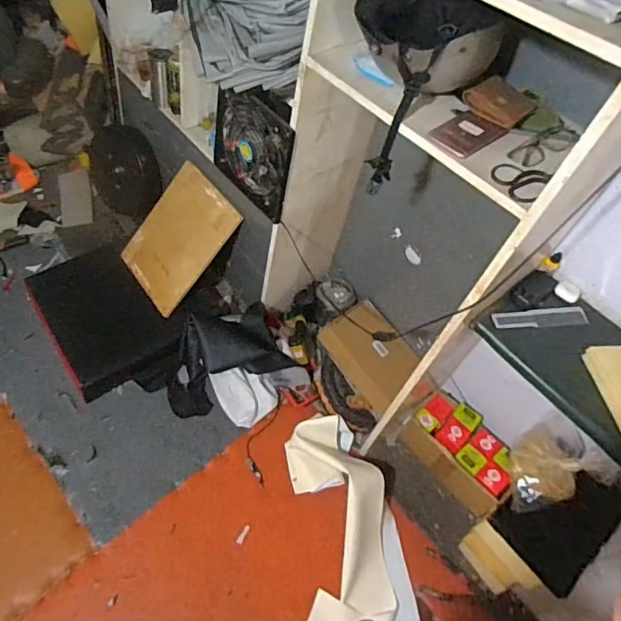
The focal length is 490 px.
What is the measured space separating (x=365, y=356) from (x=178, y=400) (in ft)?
1.821

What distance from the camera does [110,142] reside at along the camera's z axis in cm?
169.7

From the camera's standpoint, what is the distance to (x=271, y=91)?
0.979 m

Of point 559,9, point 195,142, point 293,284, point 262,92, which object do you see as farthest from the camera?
point 293,284

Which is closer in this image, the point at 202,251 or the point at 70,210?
the point at 202,251

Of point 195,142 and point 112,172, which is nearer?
point 195,142

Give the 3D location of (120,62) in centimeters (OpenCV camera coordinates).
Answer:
(-63.6, -82.9, 148.3)

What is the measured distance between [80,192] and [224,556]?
1319 mm

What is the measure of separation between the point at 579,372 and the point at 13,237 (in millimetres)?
1717

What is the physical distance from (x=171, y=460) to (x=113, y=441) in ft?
0.552

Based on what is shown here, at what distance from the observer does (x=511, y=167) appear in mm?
789

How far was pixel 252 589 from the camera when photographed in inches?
49.74

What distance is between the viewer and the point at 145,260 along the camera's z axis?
4.964ft

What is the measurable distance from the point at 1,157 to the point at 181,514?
57.63 inches

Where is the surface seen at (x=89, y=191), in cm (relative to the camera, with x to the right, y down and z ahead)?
(-85.1, -45.6, 175.3)

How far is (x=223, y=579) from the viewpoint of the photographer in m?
1.255

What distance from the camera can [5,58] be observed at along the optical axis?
5.192 ft

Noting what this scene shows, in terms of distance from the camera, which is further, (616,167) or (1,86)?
(1,86)

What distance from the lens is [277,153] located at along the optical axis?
1.106 m

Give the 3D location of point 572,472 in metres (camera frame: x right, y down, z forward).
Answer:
(0.526, 0.319, 1.142)

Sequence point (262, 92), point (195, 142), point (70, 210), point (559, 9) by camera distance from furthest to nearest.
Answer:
point (70, 210), point (195, 142), point (262, 92), point (559, 9)

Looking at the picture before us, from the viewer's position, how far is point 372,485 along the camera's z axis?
4.251 feet

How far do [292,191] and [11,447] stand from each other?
1.015 metres
